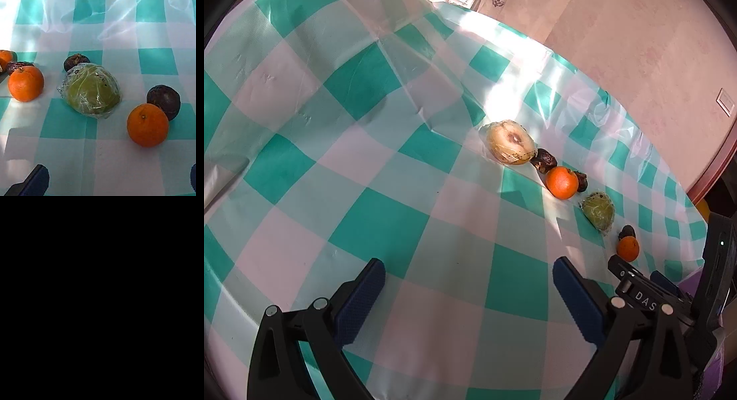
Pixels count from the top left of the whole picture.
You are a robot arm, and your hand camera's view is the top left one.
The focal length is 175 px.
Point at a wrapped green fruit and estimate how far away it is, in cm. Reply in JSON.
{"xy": [93, 93], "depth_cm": 16.8}
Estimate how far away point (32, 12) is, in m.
0.24
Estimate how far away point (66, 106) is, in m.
0.19
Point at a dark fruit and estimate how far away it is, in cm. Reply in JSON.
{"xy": [163, 98], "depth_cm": 17.4}
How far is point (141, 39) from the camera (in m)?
0.27
